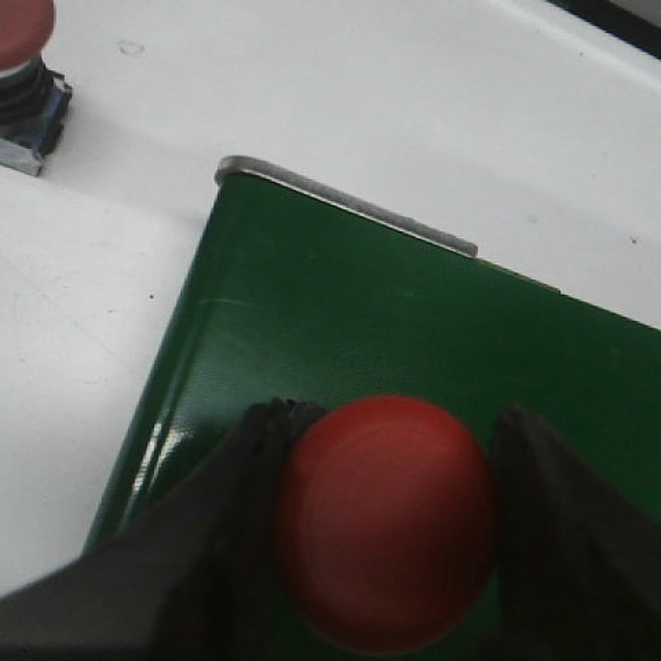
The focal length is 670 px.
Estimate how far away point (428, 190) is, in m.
0.292
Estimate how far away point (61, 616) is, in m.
0.062
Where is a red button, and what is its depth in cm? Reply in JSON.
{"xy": [387, 517], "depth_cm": 10.7}
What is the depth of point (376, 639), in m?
0.103
